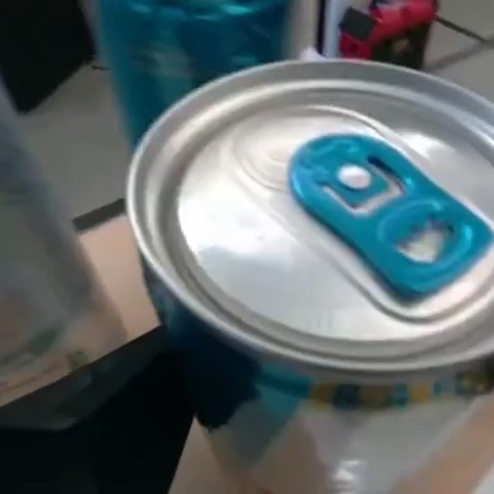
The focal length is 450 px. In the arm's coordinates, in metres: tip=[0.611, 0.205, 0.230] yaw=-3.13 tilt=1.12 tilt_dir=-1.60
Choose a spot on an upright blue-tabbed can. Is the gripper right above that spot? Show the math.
Upright blue-tabbed can: at (351, 261)
Going straight down, the gripper lands at: (352, 328)
Error right in the image ≈ -0.006 m
Error up in the image ≈ -0.014 m, after correcting for the viewing angle (in raw pixels, the point is above the landing spot)
Image right, in the arm's axes = (cos(yaw), sin(yaw)) = (cos(-3.13), sin(-3.13)) = (-1.000, -0.012)
Image up, in the arm's axes = (-sin(yaw), cos(yaw)) = (0.012, -1.000)
Move = error right · image right + error up · image up = -0.006 · (-1.000, -0.012) + (-0.014) · (0.012, -1.000) = (0.006, 0.014) m
New position = tip + move = (0.611, 0.205) + (0.006, 0.014) = (0.617, 0.219) m
Length of the move = √(0.006² + 0.014²) = 0.015 m
Lined up (within 0.02 m)? 0.015 < 0.02, so yes
